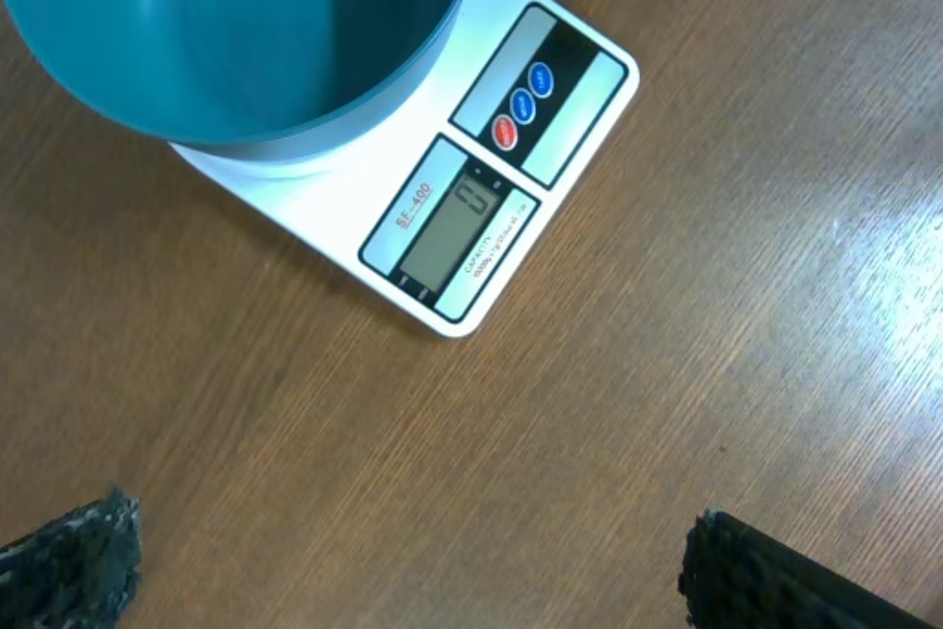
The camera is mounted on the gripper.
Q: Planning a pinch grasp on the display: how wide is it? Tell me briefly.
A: Best guess: 0.020 meters.
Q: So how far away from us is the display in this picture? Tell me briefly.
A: Around 0.266 meters.
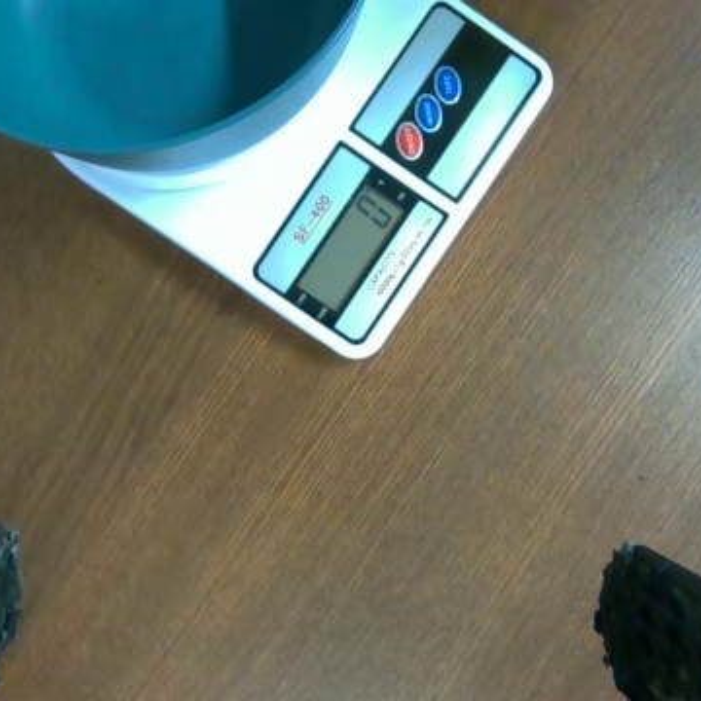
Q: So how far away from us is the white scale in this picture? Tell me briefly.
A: Around 0.266 meters.
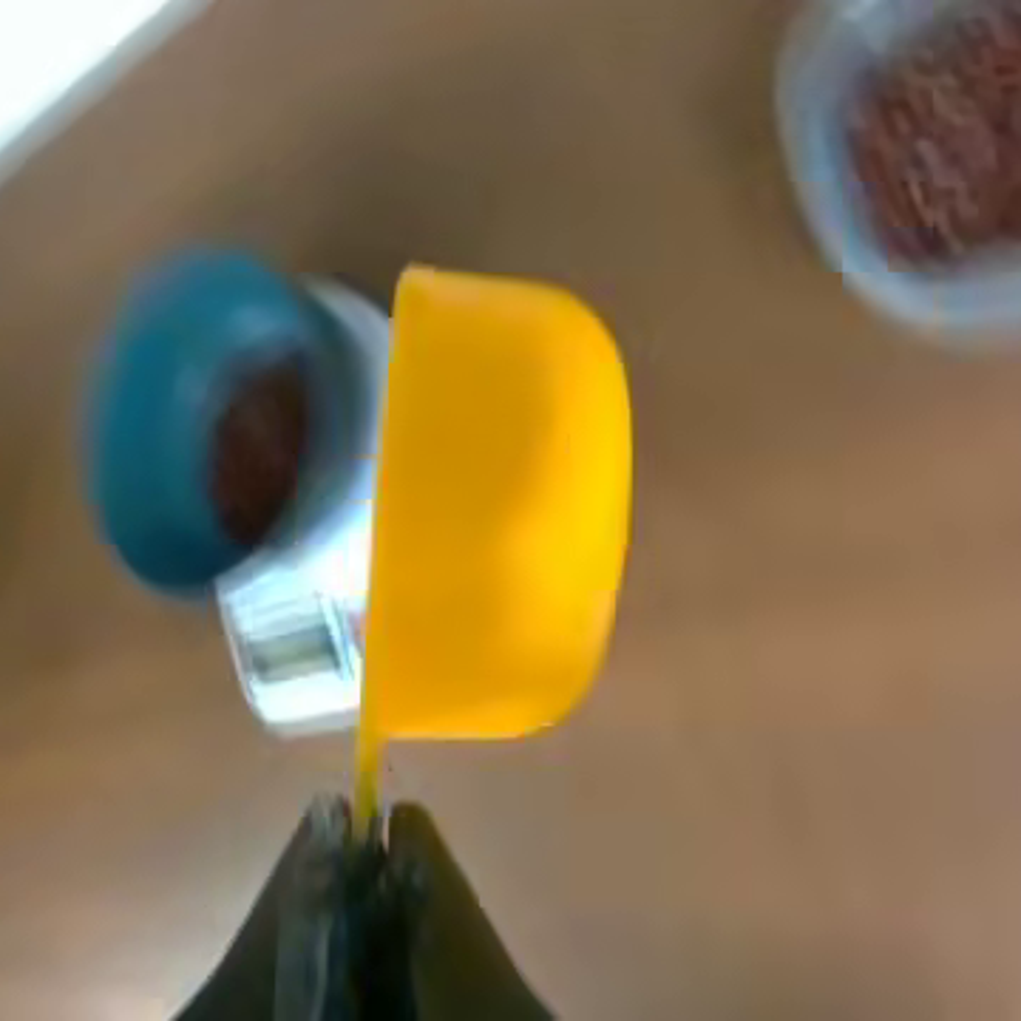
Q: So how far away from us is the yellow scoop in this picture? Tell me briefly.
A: Around 0.099 meters.
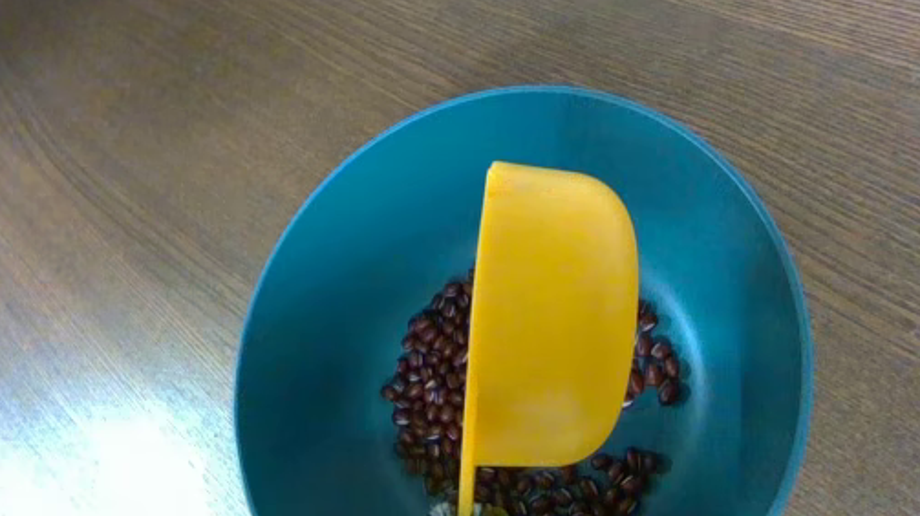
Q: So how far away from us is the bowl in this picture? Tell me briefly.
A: Around 0.225 meters.
